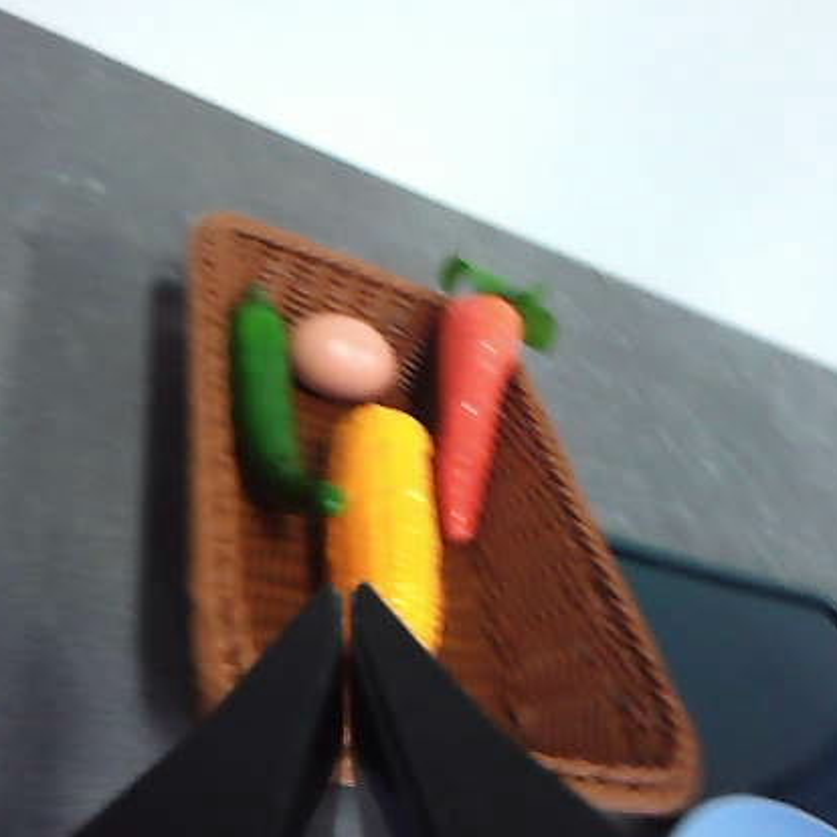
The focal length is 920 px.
Distance of the brown wicker basket @ <577, 660> from the gripper fingertips?

287 mm.

Distance of the carrot @ <470, 407> from the gripper fingertips?

348 mm.

Distance of the corn @ <383, 518> from the gripper fingertips?

239 mm.

Distance of the green vegetable @ <267, 407> from the gripper fingertips?

289 mm.

Distance of the peach egg-like ball @ <344, 356> from the gripper fingertips?

341 mm.

